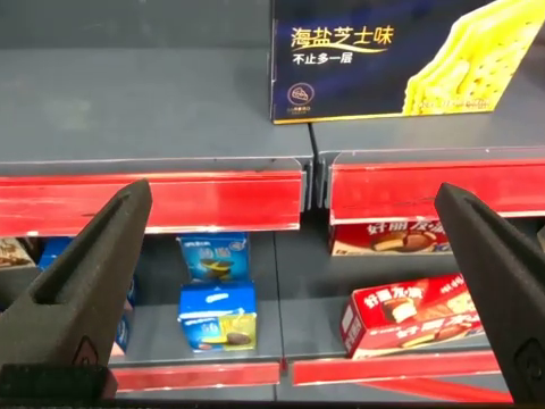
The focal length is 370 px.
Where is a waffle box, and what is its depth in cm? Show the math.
Pixel: (376, 58)
Edge pixels: (271, 61), (519, 61)
Apparent size = 519 - 271 = 248 px
True size ≈ 15.6 cm
Distance from the camera = focal length × true size / apparent size = 370 × 15.6 / 248 = 23.3 cm
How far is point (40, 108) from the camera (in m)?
0.264
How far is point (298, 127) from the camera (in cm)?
25.1
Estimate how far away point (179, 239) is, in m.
0.536
